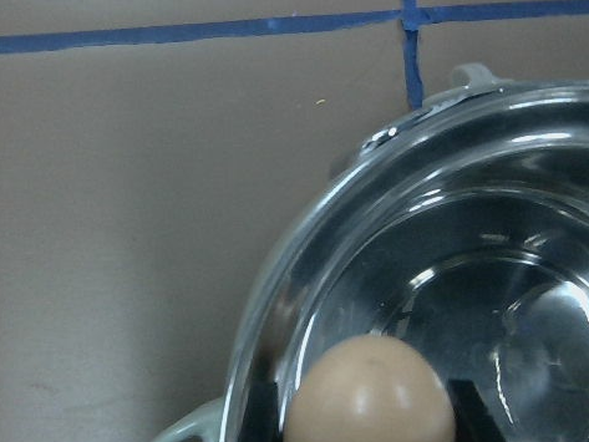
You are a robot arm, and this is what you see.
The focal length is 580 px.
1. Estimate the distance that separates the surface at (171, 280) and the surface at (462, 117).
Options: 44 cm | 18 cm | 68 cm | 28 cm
18 cm
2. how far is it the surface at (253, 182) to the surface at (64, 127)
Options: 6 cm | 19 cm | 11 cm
11 cm
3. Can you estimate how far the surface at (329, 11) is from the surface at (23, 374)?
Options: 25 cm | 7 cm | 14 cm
25 cm
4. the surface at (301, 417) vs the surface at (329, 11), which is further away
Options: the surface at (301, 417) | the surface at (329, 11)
the surface at (329, 11)
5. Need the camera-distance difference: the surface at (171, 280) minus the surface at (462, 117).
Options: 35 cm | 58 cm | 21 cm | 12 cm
12 cm
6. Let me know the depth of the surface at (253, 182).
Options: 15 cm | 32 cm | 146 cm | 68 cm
32 cm
